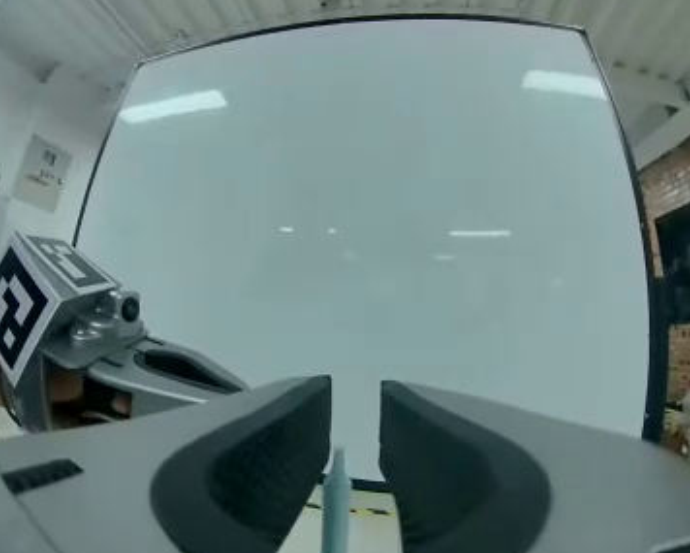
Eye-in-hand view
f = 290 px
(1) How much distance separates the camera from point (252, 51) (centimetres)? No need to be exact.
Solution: Approximately 52 cm.
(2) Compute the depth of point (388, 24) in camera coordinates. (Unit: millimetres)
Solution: Approximately 467 mm.
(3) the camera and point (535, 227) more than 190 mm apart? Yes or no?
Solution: Yes.
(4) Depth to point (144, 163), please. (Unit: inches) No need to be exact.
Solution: Approximately 21 in.
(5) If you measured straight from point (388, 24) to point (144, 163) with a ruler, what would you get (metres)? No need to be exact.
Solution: Approximately 0.60 m.
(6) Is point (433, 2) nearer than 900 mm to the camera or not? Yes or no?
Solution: No.
